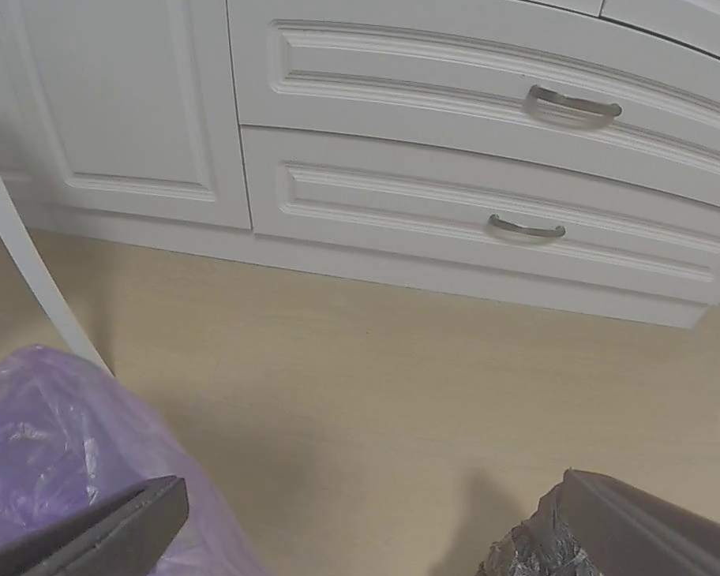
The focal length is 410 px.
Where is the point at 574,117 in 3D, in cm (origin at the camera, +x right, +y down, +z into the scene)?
(24.5, -19.3, 41.2)

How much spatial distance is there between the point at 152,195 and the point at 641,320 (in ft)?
2.806

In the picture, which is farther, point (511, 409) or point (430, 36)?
point (511, 409)

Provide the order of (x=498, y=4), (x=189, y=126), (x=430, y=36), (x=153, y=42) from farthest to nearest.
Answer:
(x=189, y=126), (x=153, y=42), (x=430, y=36), (x=498, y=4)

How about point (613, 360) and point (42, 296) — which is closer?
point (42, 296)

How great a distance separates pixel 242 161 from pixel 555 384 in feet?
1.794

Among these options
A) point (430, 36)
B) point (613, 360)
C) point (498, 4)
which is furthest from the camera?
point (613, 360)

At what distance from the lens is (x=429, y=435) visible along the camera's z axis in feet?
1.625

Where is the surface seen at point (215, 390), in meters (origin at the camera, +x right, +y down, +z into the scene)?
(-0.193, 0.137, 0.521)

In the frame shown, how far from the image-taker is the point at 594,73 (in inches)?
14.67

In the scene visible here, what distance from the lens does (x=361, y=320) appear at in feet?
2.041

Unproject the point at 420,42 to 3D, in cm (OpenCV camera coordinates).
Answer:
(6.4, -26.0, 38.9)

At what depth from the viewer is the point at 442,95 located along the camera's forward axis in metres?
0.429

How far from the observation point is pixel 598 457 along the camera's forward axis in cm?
47.5

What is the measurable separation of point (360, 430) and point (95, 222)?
1.999 feet

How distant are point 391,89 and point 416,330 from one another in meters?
0.344

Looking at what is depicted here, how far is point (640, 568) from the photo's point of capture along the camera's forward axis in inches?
2.34

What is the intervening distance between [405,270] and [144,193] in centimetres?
43.9

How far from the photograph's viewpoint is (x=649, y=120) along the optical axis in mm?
389

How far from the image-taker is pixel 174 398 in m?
0.506

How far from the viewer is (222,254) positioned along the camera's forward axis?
0.688m

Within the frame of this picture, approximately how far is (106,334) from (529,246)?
647 mm
